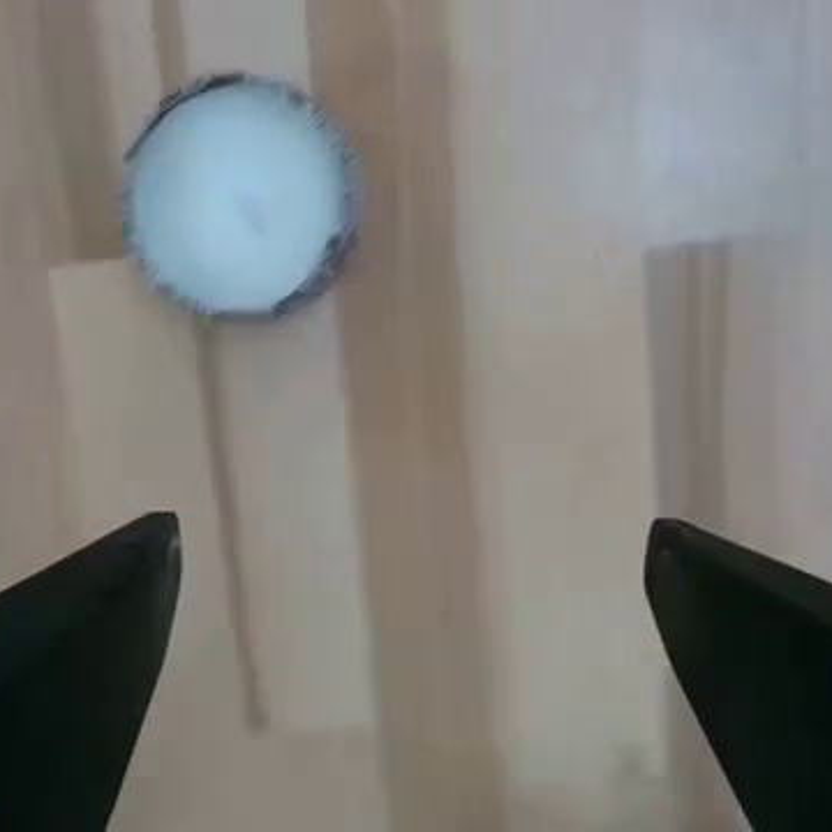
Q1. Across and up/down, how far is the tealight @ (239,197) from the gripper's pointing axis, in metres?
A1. To line the gripper up with the tealight @ (239,197) in its own frame, it should move 0.036 metres to the left and 0.042 metres up.

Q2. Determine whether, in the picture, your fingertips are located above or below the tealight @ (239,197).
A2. The fingertips appear below the tealight @ (239,197) in the picture.

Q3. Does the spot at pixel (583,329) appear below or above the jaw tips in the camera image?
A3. The spot at pixel (583,329) appears above the jaw tips in the camera image.

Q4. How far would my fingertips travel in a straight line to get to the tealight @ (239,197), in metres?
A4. Measured from the fingertips, the tealight @ (239,197) is 0.106 metres away.

